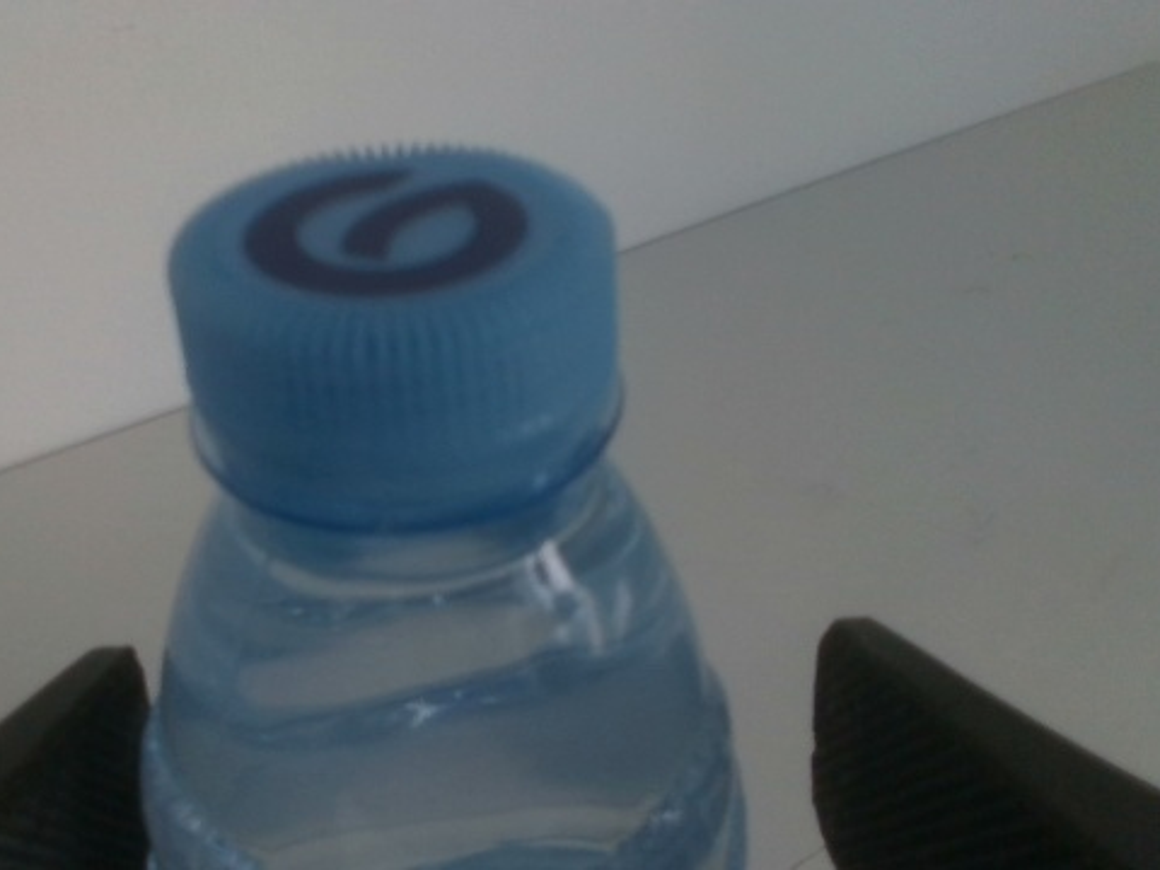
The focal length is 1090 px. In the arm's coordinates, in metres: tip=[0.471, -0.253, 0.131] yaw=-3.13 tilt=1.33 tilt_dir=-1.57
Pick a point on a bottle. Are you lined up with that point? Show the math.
Bottle: at (443, 702)
Where the gripper would land if lowered vertically: below the picture
Gap right in the picture ≈ -0.004 m
Gap up in the picture ≈ 0.098 m
Picture right, in the arm's axes = (cos(yaw), sin(yaw)) = (cos(-3.13), sin(-3.13)) = (-1.000, -0.012)
Picture up, in the arm's axes = (-sin(yaw), cos(yaw)) = (0.012, -1.000)
Move = gap right × picture right + gap up × picture up = -0.004 × (-1.000, -0.012) + 0.098 × (0.012, -1.000) = (0.005, -0.098) m
Target = tip + move = (0.471, -0.253) + (0.005, -0.098) = (0.476, -0.351) m
Length of the move = √(0.005² + (-0.098)²) = 0.098 m
Lined up (within 0.02 m)? 0.098 ≥ 0.02, so no
